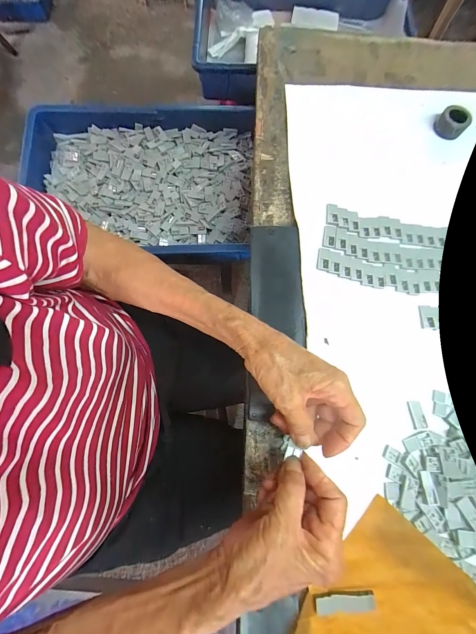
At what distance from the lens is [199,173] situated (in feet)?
1.609

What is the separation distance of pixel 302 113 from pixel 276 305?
0.327 meters

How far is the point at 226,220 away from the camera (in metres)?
0.464

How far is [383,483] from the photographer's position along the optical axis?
26.6 centimetres

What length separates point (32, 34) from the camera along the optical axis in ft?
5.294

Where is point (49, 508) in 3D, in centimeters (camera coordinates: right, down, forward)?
(-13.3, 13.5, 19.5)

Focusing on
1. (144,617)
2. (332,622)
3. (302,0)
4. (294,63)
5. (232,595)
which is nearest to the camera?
(232,595)

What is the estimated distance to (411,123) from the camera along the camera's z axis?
15.57 inches

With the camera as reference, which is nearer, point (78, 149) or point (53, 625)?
point (53, 625)

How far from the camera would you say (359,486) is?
0.262 metres

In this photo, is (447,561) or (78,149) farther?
(78,149)

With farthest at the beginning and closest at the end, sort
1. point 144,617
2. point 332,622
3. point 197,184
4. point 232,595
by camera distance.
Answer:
point 197,184
point 332,622
point 144,617
point 232,595

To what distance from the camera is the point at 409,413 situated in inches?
11.35

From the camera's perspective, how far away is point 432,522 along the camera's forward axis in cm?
25.7

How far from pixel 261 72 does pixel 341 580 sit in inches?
23.77

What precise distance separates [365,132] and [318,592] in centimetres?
57.9

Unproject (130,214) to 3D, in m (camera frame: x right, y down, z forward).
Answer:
(-0.187, -0.180, 0.471)

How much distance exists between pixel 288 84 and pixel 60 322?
0.426 meters

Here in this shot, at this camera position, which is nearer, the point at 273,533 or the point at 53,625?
the point at 273,533

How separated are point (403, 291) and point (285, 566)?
0.285 metres

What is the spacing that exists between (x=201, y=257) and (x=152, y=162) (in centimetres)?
22.1

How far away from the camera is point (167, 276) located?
0.247 m

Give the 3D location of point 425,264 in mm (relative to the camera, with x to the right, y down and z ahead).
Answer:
(225, -64, 324)
